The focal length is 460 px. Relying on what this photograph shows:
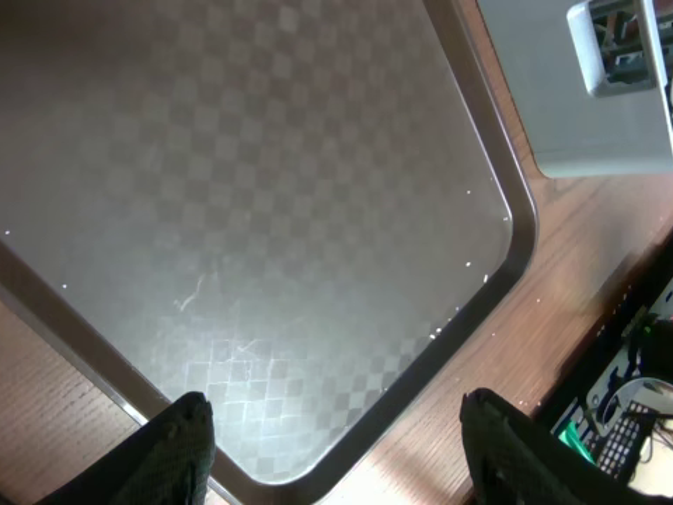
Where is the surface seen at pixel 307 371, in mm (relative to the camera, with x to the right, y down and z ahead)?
(-18, 75, 290)

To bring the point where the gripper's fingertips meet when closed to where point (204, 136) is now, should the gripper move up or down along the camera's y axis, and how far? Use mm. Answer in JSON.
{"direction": "up", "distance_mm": 94}

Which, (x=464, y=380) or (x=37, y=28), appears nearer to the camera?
(x=37, y=28)

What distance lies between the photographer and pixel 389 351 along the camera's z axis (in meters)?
0.322

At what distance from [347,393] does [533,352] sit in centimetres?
20.0

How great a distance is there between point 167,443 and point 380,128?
0.250 meters

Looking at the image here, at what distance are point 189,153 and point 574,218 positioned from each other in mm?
344

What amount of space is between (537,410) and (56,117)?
1.446ft

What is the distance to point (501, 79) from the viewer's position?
34.2cm

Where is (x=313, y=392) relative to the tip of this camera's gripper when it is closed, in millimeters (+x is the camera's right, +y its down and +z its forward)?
(-13, 56, 199)

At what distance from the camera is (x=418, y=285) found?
0.328 meters

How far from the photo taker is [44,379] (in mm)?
216

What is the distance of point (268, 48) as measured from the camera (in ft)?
0.812

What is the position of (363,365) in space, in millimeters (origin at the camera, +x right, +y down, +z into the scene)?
(19, 77, 313)

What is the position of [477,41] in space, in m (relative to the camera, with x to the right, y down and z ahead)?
(0.101, -0.151, 0.325)

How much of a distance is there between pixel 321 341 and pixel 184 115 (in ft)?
0.513

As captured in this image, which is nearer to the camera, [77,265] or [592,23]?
[77,265]

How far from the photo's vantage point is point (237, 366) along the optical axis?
264mm

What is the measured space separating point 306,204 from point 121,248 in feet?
0.343

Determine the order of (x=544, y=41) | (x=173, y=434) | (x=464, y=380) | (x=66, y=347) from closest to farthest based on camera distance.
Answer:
(x=173, y=434) → (x=66, y=347) → (x=544, y=41) → (x=464, y=380)

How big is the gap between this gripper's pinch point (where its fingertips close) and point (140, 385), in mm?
178

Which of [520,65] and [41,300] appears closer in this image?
[41,300]

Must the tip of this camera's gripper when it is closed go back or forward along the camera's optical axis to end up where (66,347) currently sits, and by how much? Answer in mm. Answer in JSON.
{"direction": "forward", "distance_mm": 122}

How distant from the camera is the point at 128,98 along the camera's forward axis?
0.216 m

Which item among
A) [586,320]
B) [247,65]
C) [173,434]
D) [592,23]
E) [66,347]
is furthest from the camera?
[586,320]

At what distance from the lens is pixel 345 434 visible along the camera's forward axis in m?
0.312

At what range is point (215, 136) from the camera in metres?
0.240
